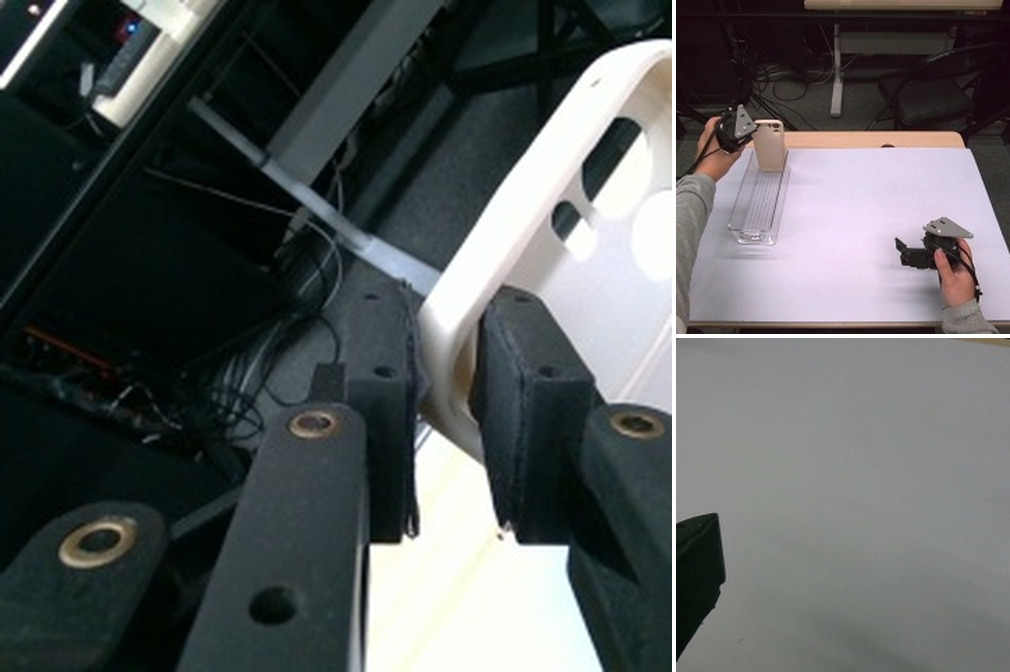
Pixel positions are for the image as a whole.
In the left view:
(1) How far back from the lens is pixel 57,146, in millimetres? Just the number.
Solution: 1292
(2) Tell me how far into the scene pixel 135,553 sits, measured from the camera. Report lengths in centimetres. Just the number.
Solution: 6.3
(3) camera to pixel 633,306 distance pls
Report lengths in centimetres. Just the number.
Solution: 15.7
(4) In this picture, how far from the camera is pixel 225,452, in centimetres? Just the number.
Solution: 151.6
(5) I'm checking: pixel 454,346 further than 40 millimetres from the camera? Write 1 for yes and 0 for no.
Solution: 1
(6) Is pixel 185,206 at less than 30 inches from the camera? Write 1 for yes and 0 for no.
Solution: 0
